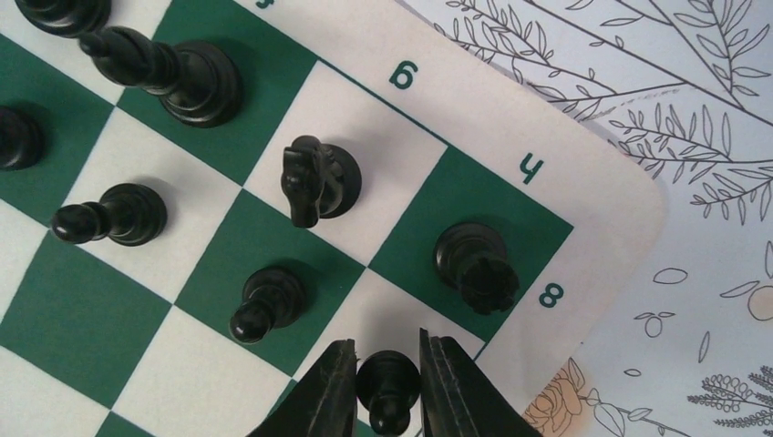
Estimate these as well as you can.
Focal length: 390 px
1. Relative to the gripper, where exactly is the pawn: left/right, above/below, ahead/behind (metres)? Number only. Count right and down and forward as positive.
(-0.002, 0.000, -0.008)
